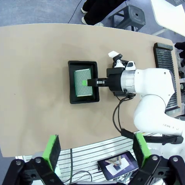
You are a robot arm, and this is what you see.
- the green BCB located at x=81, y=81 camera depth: 25.1in
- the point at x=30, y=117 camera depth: 21.6in
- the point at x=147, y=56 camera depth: 31.8in
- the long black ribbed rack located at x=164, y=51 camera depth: 33.4in
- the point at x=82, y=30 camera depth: 25.6in
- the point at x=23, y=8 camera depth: 50.9in
